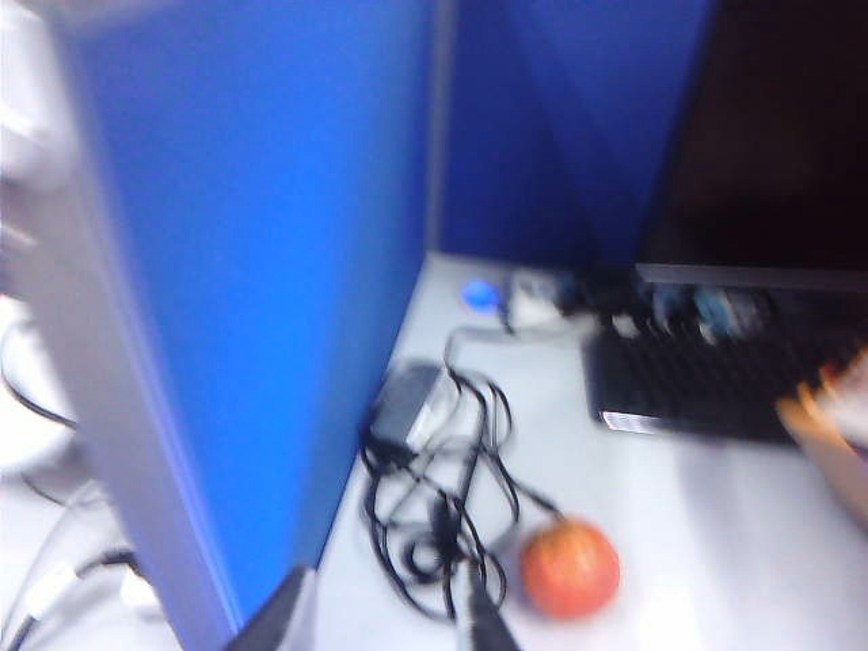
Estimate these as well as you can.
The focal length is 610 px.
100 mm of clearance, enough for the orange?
Yep.
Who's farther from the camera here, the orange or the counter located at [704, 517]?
counter
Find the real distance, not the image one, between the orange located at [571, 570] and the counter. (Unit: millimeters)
187
